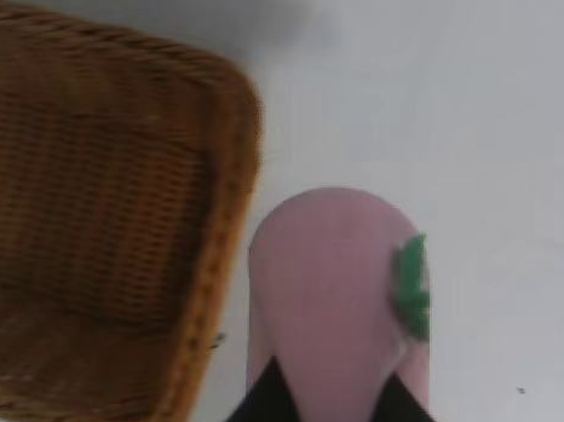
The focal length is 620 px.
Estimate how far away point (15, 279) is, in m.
0.352
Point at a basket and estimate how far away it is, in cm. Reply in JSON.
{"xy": [97, 144], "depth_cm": 35.5}
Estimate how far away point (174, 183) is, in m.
0.351
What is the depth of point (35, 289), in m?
0.351
